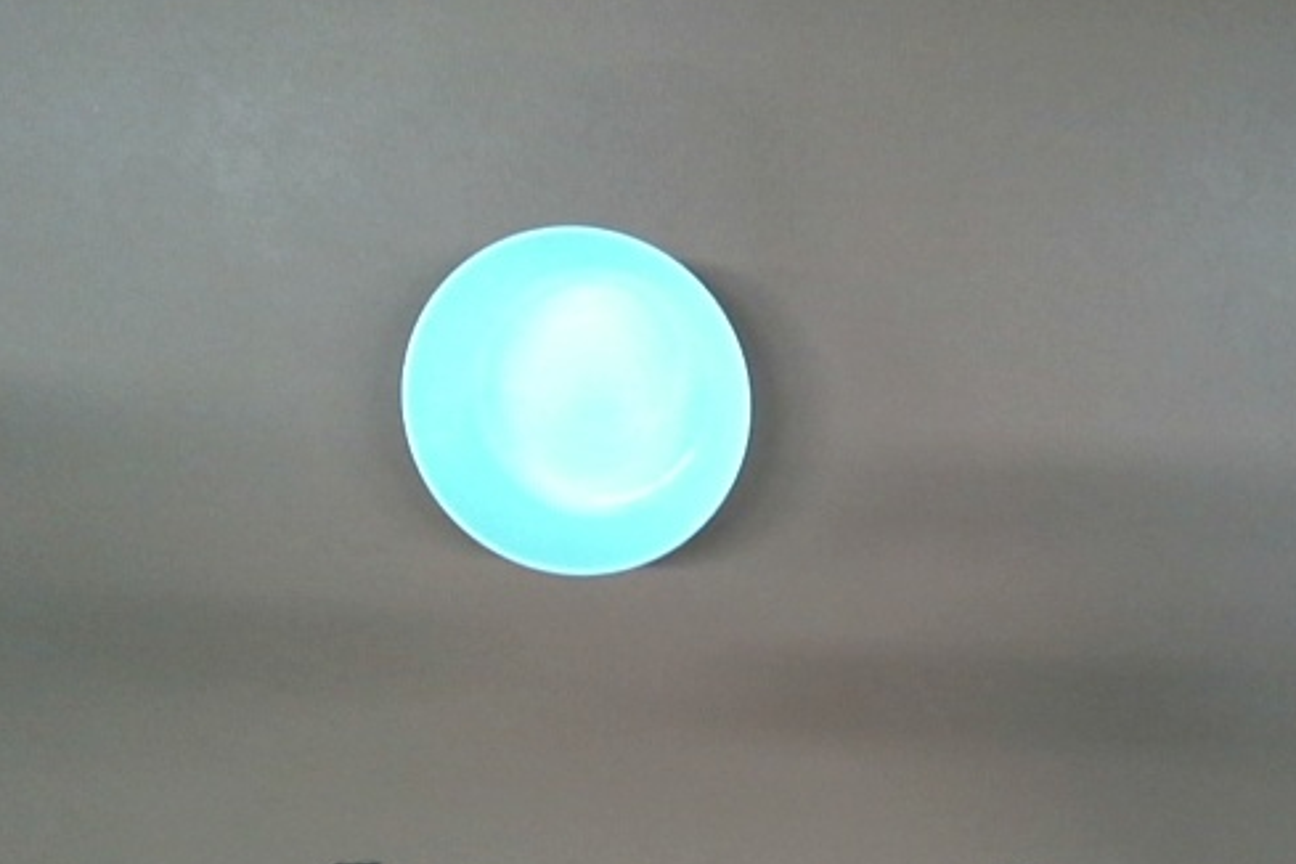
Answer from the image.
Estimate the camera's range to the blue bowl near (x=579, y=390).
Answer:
I'd say 382 millimetres.
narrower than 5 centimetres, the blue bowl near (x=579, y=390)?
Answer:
No.
